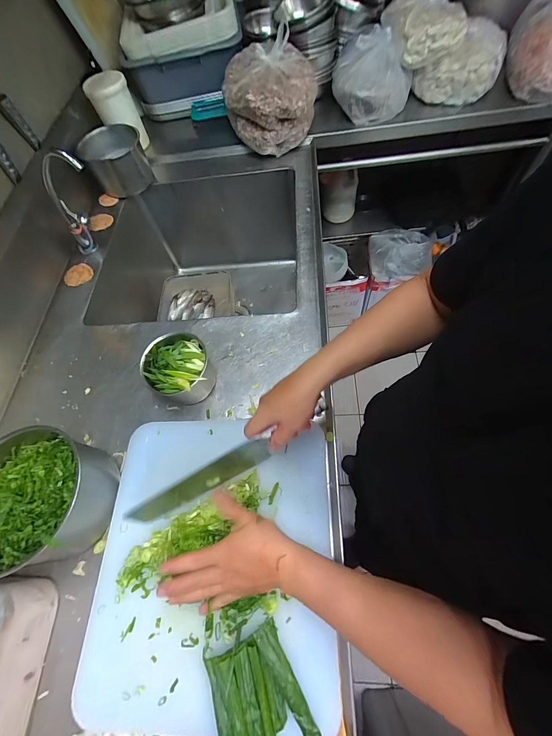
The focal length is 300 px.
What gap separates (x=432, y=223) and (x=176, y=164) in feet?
3.687

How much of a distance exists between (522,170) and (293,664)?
1.989 m

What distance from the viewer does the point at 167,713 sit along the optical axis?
1.232ft

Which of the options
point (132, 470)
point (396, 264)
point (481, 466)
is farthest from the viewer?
point (396, 264)

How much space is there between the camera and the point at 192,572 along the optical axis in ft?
1.254

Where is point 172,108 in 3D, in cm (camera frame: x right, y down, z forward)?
(-33.5, -84.3, 99.1)

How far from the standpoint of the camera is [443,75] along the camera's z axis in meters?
0.828

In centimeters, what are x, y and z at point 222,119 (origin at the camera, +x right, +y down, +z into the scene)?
(-16.5, -76.3, 93.7)

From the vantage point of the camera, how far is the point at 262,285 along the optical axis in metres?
1.122

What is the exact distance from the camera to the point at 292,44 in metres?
0.791

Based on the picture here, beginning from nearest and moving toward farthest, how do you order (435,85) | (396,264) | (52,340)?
1. (52,340)
2. (435,85)
3. (396,264)

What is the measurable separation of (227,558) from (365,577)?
0.164 meters

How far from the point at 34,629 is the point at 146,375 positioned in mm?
387

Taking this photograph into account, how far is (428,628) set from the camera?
0.295 meters

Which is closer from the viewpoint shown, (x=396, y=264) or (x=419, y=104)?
(x=419, y=104)

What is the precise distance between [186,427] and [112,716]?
368 millimetres

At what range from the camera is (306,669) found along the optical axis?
38.2 centimetres

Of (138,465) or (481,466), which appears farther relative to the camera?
(481,466)

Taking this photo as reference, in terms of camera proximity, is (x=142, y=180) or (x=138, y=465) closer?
(x=138, y=465)

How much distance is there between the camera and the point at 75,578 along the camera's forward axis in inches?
18.99

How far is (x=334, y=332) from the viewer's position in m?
1.548

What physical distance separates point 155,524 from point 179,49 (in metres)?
1.241

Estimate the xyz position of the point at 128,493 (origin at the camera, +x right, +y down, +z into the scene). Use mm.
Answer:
(-239, 204, 494)
